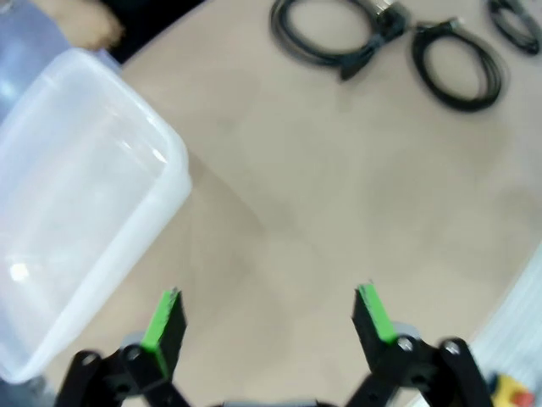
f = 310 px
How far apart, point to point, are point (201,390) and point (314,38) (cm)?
around 46.5cm
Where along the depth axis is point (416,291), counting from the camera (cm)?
around 32.3cm
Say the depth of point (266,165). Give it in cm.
around 34.4cm
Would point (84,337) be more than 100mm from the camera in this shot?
yep
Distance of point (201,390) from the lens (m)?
around 0.315m
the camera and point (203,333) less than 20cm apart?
nope
